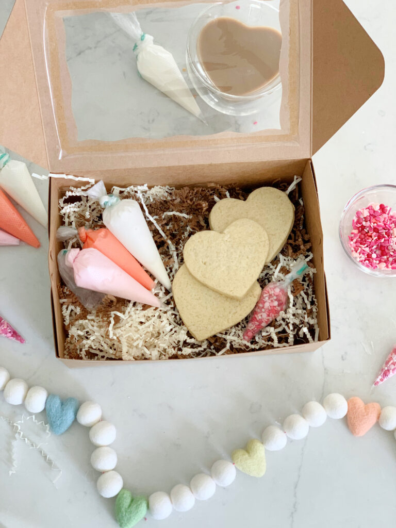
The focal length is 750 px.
Tell me the distance from the viewpoint to the stack of heart cookies. (in centimeters) 67.7
Estimate the camera's range to the blue felt heart at (61,413). (in centimeters) 67.5
please estimate depth for the surface at (320,374)
(in centimeters) 69.4
Quick one: depth of the heart-shaped sugar cookie at (209,305)? (in centimeters) 67.9
Tell me how far it is between the piping bag of white icing at (131,231) and the blue felt heart at (61,413). (in centimeters) 17.6
